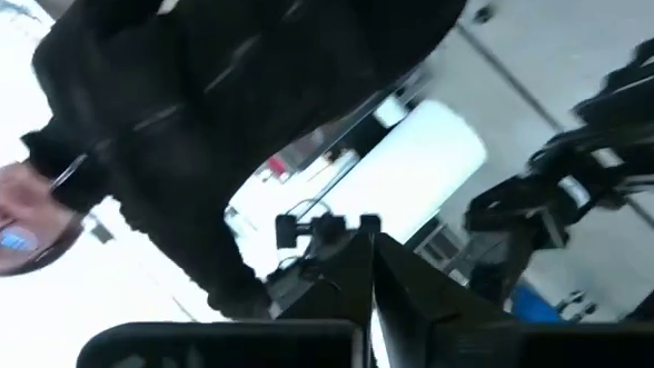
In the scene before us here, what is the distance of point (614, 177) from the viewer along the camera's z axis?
35.8 centimetres

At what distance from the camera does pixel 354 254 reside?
0.088 metres

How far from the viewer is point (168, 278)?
2.738m

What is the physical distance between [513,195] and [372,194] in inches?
64.45

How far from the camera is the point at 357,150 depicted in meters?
2.125

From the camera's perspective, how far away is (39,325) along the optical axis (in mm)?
2376

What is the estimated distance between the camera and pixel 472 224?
14.98 inches

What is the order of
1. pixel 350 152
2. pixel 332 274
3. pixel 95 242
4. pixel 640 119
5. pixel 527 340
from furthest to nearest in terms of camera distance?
pixel 95 242
pixel 350 152
pixel 640 119
pixel 332 274
pixel 527 340

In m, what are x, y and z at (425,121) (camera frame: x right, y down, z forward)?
(0.575, -0.363, 2.087)

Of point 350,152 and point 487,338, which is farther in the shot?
point 350,152

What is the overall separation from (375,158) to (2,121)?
314.4 centimetres

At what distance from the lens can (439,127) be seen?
2.102 meters

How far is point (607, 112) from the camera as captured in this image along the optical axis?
0.323m

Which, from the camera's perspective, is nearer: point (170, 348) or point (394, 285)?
point (170, 348)

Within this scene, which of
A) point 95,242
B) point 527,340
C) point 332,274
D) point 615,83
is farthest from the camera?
point 95,242

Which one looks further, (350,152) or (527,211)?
(350,152)

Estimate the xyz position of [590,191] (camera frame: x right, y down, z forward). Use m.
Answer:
(0.272, 0.008, 0.363)

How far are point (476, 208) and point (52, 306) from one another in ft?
9.716

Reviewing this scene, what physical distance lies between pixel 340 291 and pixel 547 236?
376 millimetres

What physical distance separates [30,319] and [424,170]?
2696mm

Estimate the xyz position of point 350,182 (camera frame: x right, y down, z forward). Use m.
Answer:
(0.133, -0.006, 1.982)

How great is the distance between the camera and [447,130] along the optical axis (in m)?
2.109

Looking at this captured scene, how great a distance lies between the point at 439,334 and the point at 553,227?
1.219ft
